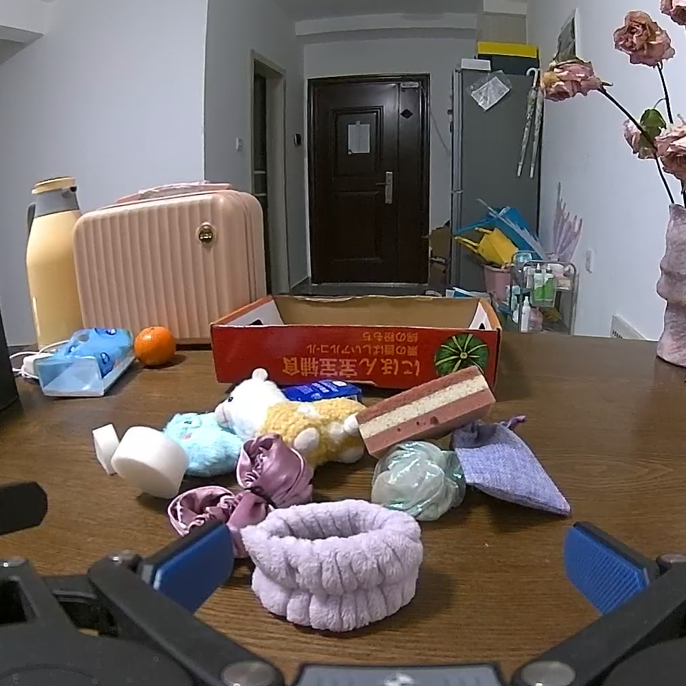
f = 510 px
1. Suppose the image is rotated 180 degrees. Which of the lilac fluffy headband or the blue plush would end up nearer the top edge?
The lilac fluffy headband
2. Under the rule 'ignore the lilac fluffy headband unless it is the nearer of it and the blue plush to the lens', is the lilac fluffy headband ignored?
No
3. Looking at this photo, which side of the blue plush holds the lilac fluffy headband, left or right?
Right
4. If the camera's near clipping plane were pushed steadily outward, which of the blue plush or the lilac fluffy headband would get clipped first?
The lilac fluffy headband
5. Is it wrong to say the lilac fluffy headband isn't to the right of the purple pouch?
No
6. If the purple pouch rolls and bumps the blue plush, does the blue plush get pushed right or left as the camera sees it?
Left
